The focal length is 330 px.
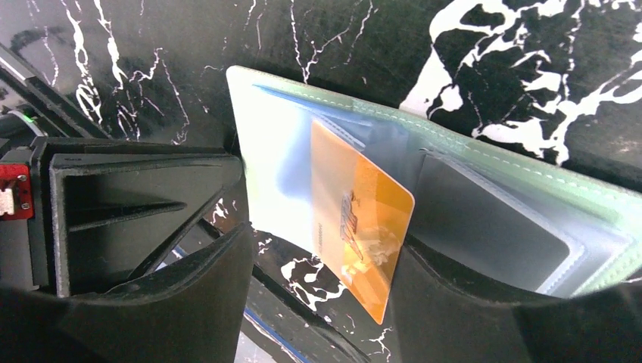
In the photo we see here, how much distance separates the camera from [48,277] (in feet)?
0.39

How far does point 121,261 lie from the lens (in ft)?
0.46

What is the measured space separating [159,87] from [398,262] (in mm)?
163

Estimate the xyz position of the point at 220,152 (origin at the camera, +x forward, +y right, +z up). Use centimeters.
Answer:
(17.9, -5.5, 1.8)

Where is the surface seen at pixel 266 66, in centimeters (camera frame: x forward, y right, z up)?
(13.9, -2.3, 5.0)

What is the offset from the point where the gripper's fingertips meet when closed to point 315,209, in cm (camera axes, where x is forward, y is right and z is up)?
(1.4, -0.1, 0.7)

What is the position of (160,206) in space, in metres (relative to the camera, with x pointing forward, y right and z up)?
(0.147, -0.073, -0.010)

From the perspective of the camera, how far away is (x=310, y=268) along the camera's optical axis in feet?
0.69

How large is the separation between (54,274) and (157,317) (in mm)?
93

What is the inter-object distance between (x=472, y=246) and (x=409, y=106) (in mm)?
64

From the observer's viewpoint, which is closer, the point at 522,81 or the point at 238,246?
the point at 522,81

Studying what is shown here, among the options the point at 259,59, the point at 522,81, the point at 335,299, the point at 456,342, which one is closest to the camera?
the point at 456,342

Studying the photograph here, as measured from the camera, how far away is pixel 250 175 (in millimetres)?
176

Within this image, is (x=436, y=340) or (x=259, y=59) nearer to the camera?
(x=436, y=340)

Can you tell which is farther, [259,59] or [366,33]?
[259,59]

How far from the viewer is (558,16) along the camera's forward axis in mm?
82

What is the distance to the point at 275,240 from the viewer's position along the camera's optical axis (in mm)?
214

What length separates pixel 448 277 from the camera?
8.3 centimetres

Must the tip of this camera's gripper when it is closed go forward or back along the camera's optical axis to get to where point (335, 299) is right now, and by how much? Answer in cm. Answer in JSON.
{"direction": "forward", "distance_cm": 6.7}

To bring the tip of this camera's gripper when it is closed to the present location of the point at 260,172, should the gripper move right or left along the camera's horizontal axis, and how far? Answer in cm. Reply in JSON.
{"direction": "left", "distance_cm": 3.0}

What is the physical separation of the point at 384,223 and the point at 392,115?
4.0cm

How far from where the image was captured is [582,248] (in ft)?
0.36

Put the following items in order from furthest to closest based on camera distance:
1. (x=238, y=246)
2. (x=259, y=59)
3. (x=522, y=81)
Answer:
1. (x=259, y=59)
2. (x=238, y=246)
3. (x=522, y=81)

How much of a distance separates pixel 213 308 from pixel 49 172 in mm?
84

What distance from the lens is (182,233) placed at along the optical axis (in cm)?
15.8

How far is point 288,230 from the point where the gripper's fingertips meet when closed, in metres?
0.04

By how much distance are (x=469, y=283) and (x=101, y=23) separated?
0.731 ft
